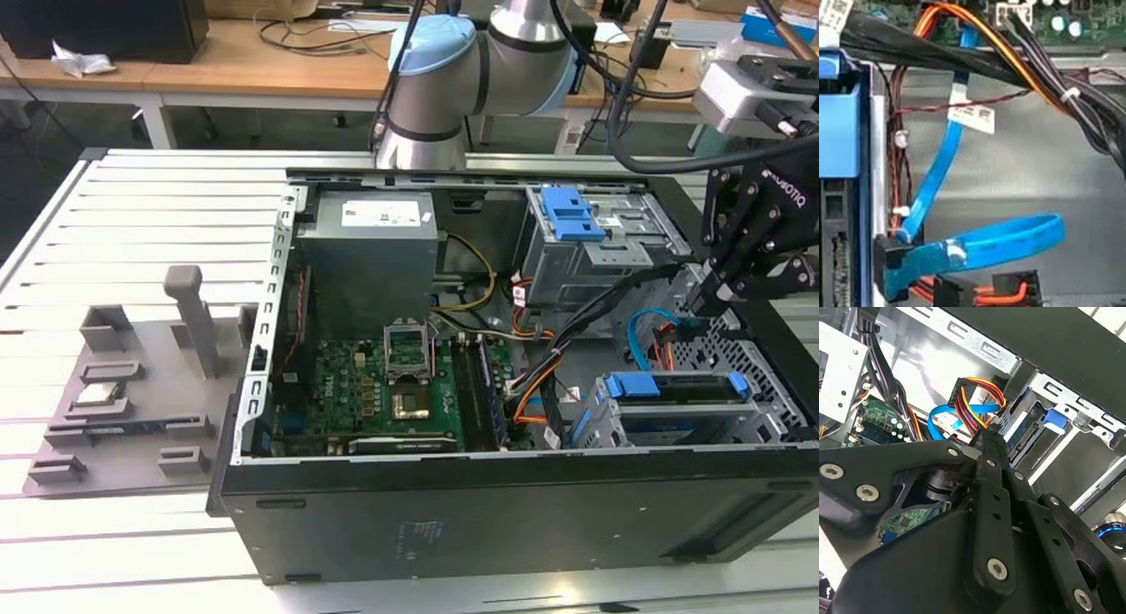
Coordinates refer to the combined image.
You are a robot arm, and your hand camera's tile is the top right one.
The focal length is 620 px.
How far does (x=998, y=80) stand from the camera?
32.1 centimetres

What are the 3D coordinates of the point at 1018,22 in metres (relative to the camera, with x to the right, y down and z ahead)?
(0.022, -0.064, 0.302)

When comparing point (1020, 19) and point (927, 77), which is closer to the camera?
point (1020, 19)

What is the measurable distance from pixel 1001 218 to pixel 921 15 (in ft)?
0.405

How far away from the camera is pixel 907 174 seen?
13.47 inches

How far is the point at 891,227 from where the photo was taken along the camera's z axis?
270 mm

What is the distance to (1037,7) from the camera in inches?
13.13

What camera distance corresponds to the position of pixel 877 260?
200mm

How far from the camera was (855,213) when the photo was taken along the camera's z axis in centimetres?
20.4

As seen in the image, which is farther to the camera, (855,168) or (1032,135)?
(1032,135)

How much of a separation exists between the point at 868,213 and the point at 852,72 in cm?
4.7

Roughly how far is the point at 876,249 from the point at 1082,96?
13.2cm

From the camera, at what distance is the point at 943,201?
1.171 feet

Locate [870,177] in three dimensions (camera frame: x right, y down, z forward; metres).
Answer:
(-0.034, 0.008, 0.206)

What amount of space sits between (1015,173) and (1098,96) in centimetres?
8.8

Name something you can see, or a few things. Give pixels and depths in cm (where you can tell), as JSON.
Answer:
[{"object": "disk", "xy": [841, 267], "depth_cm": 20.2}, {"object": "blue data cable", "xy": [982, 243]}]

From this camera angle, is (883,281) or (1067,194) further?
(1067,194)

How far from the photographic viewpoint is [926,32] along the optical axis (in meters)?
0.298
